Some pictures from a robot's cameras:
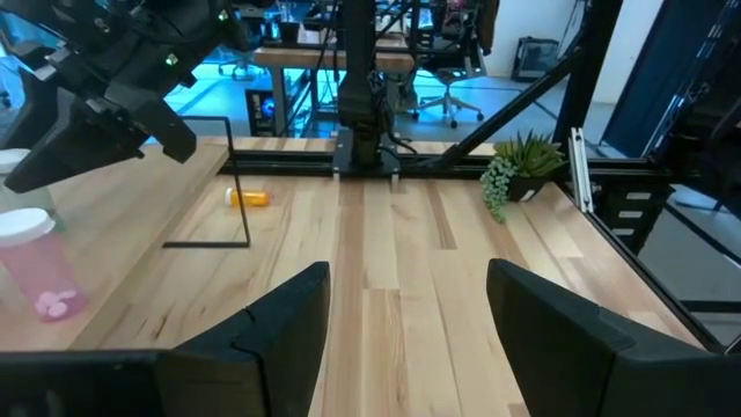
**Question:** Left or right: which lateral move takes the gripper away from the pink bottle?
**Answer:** Right

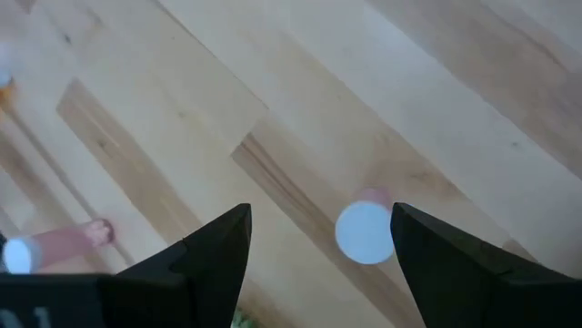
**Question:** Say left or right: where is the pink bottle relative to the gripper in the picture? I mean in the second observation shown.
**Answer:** Left

